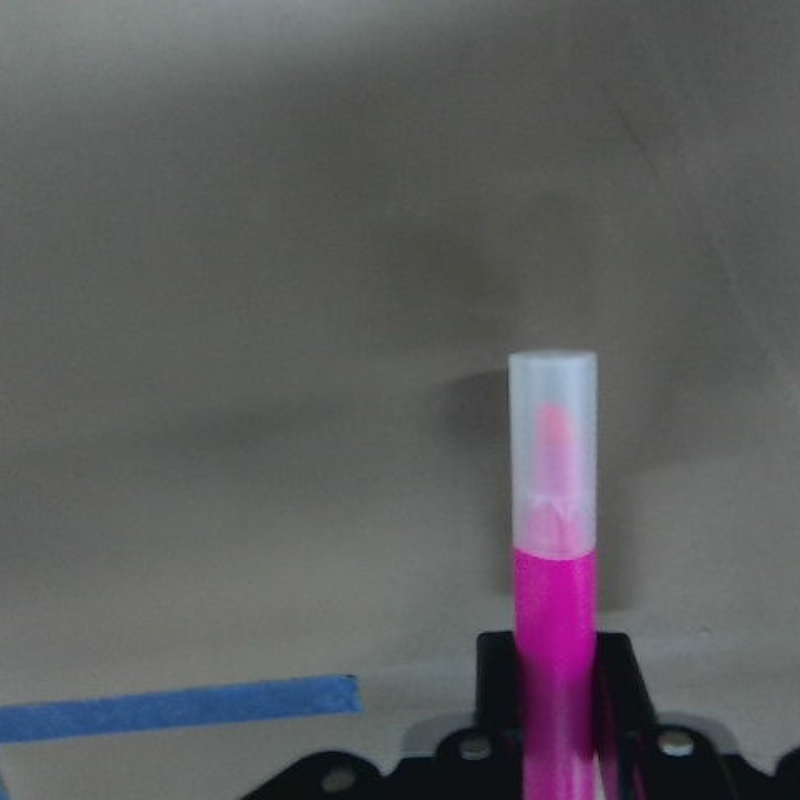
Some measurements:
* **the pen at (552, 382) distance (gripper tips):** 6.5 centimeters
